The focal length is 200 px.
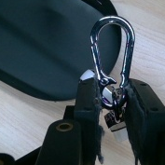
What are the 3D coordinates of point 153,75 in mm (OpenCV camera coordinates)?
(92, -8, 257)

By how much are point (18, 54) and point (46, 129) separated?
0.341 ft

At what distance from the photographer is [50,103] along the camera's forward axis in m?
0.263

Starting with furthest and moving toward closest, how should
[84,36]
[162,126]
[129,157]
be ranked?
[84,36]
[129,157]
[162,126]

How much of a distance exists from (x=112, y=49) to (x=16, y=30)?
130 millimetres

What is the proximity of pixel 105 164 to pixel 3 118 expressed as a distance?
0.468ft

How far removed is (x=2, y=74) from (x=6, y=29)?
0.060 meters

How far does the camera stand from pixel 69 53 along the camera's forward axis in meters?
0.267

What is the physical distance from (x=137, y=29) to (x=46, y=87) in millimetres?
142

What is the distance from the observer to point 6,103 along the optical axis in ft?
0.878

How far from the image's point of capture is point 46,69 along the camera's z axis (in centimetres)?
26.7

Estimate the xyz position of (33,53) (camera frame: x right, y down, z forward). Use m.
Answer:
(-0.064, -0.038, 0.271)

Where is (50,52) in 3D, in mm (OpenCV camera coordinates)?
(-41, -39, 269)

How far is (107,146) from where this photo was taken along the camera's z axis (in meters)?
0.250

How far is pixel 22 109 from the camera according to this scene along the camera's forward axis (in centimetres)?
26.5

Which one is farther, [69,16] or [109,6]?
[69,16]

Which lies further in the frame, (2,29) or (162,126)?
(2,29)

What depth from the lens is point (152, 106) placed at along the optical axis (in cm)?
7.7

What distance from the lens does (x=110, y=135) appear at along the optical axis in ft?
0.823

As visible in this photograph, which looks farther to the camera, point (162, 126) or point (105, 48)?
point (105, 48)

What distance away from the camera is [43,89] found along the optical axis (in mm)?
264

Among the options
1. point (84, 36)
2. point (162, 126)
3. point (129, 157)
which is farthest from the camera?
point (84, 36)

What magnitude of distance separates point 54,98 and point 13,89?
0.056 metres
